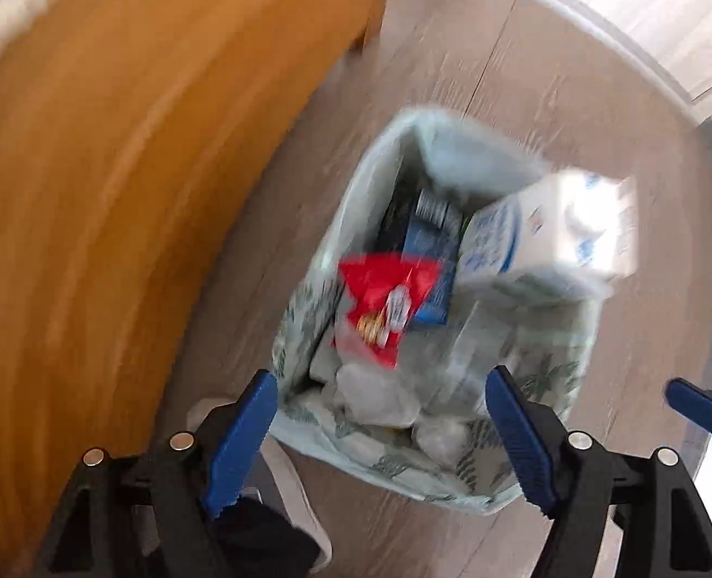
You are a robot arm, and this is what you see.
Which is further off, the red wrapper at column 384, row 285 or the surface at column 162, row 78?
The red wrapper at column 384, row 285

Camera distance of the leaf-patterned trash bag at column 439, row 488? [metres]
About 0.192 m

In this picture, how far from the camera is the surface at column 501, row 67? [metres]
About 0.457 m

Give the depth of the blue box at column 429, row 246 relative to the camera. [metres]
About 0.288 m

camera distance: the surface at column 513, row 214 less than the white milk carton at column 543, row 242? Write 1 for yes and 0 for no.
0

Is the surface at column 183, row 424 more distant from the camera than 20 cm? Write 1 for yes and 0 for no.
1

